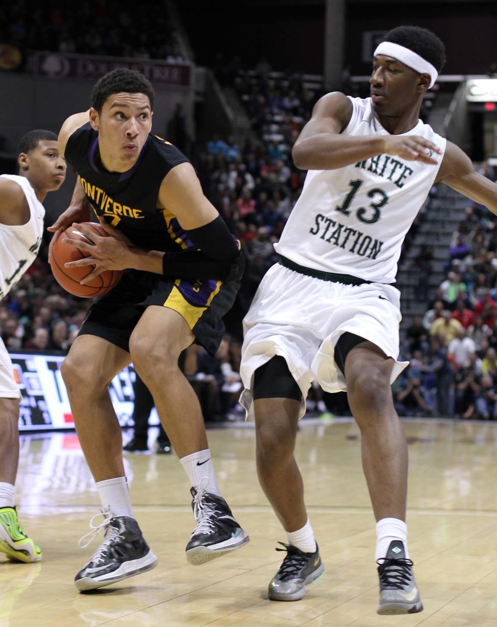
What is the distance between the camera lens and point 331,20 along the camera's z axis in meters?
23.7

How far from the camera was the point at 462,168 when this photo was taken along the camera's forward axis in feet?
12.1

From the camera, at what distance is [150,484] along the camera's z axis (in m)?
6.86

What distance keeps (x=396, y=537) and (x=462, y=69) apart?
2491cm

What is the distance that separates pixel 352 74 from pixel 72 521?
74.9 ft

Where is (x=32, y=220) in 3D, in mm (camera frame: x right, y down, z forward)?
(-1103, -476, 4473)

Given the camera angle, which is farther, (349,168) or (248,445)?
(248,445)

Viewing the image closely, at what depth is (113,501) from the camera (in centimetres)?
371

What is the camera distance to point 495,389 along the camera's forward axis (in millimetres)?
15023

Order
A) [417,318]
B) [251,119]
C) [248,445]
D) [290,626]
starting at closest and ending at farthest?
1. [290,626]
2. [248,445]
3. [417,318]
4. [251,119]

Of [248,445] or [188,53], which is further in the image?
[188,53]

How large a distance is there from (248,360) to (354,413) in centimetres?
57

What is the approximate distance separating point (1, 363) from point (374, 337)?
211 centimetres

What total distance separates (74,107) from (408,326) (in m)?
8.85

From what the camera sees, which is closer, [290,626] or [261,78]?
[290,626]

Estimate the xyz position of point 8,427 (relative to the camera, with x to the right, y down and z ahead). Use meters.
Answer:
(-1.21, 0.57, 4.41)

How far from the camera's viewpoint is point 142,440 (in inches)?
356

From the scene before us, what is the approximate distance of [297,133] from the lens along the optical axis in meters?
21.8

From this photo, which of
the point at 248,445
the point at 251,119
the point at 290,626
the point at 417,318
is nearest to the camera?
the point at 290,626

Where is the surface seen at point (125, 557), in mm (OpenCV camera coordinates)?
(-502, 990, 3559)

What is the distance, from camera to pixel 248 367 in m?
3.56

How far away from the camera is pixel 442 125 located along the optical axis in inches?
893

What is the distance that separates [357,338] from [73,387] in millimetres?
1222
